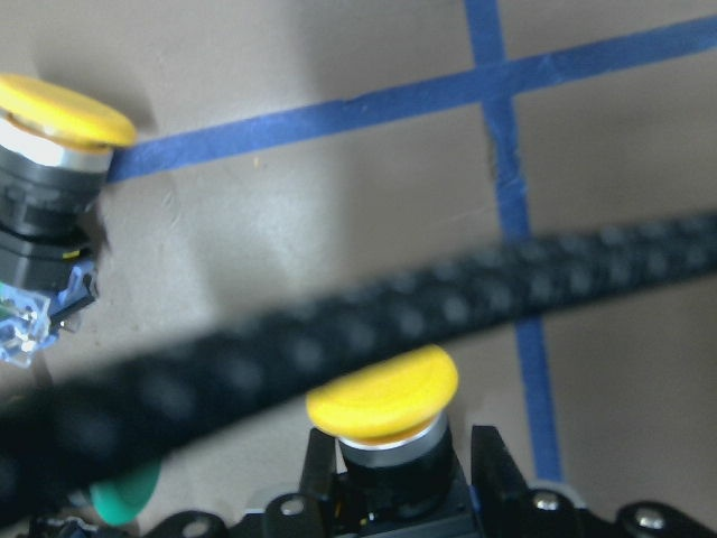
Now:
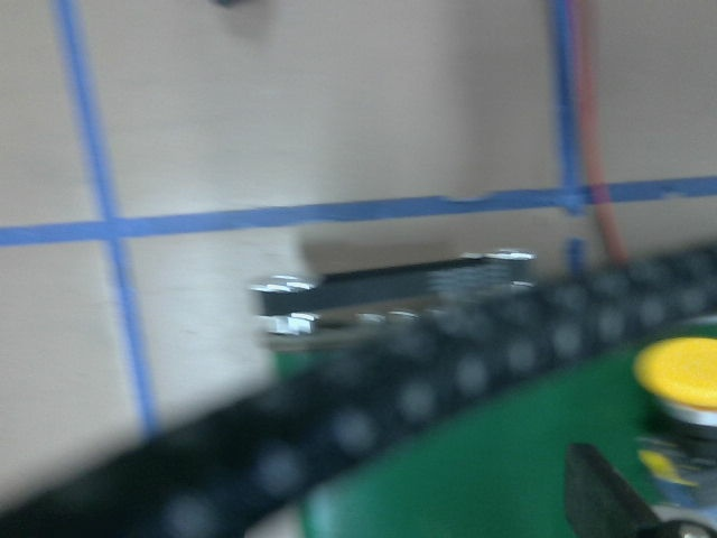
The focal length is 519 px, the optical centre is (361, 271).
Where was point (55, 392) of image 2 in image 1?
hidden
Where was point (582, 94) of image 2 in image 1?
out of view
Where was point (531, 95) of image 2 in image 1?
out of view
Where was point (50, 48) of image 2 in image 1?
out of view
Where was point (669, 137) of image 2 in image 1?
out of view
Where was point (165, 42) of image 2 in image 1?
out of view
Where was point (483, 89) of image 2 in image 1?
out of view
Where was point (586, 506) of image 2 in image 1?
on the gripper
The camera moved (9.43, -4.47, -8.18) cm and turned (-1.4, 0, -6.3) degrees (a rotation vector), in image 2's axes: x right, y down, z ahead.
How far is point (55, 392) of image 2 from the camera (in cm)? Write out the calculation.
Same point in image 1: hidden, so can't triangulate
Depth by eye: about 28.7 cm
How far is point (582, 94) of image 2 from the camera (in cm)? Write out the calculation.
Same point in image 1: out of view, so can't triangulate
Depth by eye: about 25.1 cm
